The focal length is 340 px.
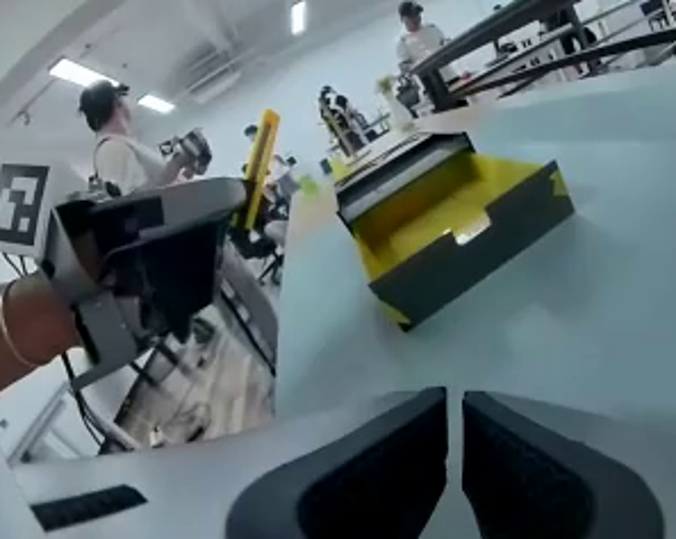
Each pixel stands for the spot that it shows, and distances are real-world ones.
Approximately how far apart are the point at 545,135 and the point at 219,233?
0.47 metres

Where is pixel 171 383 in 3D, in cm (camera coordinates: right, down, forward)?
(-154.9, 104.0, 322.9)

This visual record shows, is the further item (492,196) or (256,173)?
(492,196)

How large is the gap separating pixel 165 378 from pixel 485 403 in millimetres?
3933

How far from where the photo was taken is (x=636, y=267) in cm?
16.5

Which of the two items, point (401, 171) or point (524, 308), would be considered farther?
point (401, 171)

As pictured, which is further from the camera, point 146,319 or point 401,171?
point 401,171

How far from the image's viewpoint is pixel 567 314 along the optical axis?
0.18 meters

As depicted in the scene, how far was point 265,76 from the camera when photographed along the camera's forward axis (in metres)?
5.41

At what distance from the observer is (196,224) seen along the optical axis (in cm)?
23.5

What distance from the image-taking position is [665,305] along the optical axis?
132mm

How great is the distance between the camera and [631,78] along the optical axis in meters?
0.40

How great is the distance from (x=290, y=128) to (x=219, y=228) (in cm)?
561.4

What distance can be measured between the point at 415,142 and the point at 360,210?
8.71 inches

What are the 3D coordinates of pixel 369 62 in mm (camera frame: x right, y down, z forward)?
(351, -3363, 5073)

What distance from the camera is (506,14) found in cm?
80.0

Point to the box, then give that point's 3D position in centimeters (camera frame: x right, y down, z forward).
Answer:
(456,214), at (13.9, -6.5, 39.1)

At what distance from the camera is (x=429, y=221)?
422 mm
